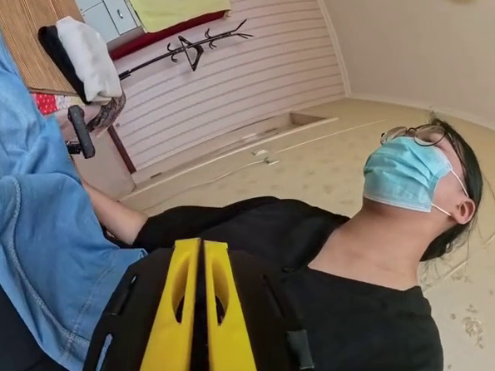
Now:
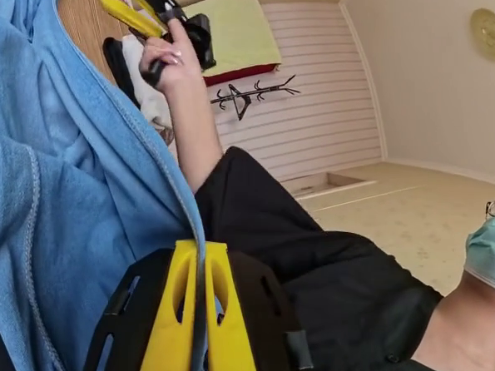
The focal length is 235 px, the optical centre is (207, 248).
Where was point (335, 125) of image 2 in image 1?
[294, 65]
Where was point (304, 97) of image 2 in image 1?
[259, 40]
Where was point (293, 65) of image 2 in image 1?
[244, 9]
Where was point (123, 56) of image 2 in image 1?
[59, 40]
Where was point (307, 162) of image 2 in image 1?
[268, 104]
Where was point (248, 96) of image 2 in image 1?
[199, 45]
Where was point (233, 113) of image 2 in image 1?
[186, 64]
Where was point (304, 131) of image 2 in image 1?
[261, 73]
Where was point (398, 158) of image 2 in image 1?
[360, 93]
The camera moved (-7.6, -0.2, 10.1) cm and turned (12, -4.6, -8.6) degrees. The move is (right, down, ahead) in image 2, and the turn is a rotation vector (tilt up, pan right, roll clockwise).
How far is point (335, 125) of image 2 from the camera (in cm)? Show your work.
Match in image 1: (294, 65)
Lens distortion: too large to triangulate
Depth by eye: about 293.3 cm
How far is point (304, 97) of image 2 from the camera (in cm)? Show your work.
Match in image 1: (259, 40)
Lens distortion: too large to triangulate
Depth by eye: about 279.6 cm
